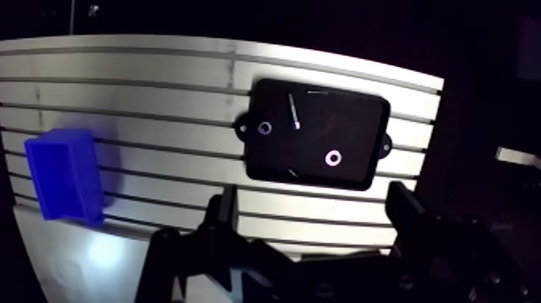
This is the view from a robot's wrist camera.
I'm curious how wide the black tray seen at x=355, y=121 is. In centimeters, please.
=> 15.1
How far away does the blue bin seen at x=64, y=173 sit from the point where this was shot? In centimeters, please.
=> 48.1
